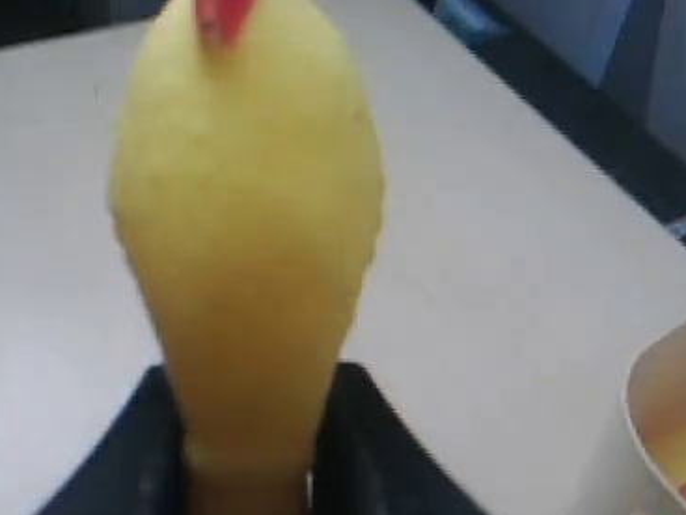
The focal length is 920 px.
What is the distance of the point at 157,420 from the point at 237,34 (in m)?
0.04

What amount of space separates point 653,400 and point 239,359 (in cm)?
41.5

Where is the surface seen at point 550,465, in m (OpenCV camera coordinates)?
(0.121, 0.122, 0.572)

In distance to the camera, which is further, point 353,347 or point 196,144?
point 353,347

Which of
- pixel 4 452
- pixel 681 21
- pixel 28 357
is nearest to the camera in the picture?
pixel 4 452

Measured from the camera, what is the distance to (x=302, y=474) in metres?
0.10

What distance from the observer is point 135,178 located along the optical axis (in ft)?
0.29

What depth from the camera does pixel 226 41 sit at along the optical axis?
8.5 cm

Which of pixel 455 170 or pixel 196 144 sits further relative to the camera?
pixel 455 170

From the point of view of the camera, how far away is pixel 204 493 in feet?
0.33

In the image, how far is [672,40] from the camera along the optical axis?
1039 mm

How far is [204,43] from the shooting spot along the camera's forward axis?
8.5 cm

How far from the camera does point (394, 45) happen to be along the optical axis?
33.87 inches

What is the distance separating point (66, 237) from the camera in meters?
0.64

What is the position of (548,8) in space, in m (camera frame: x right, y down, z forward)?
(0.275, -0.335, 1.247)

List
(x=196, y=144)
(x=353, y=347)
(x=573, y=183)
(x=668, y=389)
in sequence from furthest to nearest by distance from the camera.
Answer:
1. (x=573, y=183)
2. (x=353, y=347)
3. (x=668, y=389)
4. (x=196, y=144)

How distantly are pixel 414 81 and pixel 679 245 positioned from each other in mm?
259

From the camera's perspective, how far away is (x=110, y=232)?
0.65m

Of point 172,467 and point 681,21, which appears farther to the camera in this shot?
point 681,21

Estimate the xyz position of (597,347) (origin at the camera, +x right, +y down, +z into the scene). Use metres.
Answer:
(0.168, 0.059, 0.640)

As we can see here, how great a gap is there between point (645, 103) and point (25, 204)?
0.77m

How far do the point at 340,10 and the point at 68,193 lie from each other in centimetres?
36.0

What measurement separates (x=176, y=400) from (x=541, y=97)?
111.6 cm
